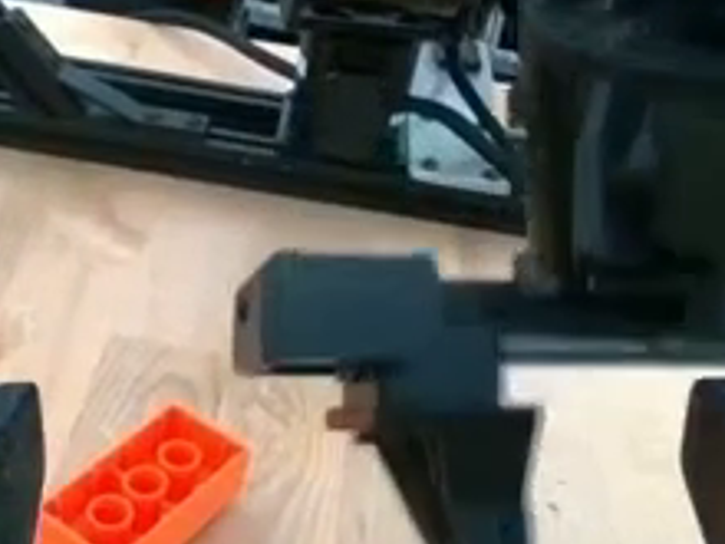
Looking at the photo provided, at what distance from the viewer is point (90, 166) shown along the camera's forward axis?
50.4 centimetres

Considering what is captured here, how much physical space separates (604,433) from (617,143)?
0.745ft

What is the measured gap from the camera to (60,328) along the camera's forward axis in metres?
0.401

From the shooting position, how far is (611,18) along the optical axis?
21.0cm

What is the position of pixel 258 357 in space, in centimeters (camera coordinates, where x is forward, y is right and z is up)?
(18.7, -1.9, -1.5)

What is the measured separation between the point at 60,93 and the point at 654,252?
14.09 inches

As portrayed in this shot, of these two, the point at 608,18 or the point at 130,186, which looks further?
the point at 130,186

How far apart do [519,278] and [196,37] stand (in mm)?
456

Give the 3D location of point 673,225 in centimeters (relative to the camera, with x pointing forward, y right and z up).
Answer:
(19.9, 5.6, 0.9)

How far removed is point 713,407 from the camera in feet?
0.344

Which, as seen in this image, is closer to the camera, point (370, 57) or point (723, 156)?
point (723, 156)

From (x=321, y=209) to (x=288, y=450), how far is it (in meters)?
0.164

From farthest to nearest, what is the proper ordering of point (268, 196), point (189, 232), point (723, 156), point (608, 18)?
point (268, 196)
point (189, 232)
point (608, 18)
point (723, 156)

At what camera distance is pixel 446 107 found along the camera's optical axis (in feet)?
1.714

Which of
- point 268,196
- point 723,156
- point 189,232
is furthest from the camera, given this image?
point 268,196

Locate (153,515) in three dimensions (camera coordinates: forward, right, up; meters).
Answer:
(0.313, -0.063, -0.072)

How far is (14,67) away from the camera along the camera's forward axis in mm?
482

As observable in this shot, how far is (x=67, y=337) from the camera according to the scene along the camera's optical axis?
39.8 centimetres

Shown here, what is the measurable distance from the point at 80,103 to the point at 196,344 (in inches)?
6.12

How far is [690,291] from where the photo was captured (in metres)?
0.203

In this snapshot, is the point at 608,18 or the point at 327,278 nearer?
the point at 327,278

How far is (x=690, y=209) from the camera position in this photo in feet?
0.641
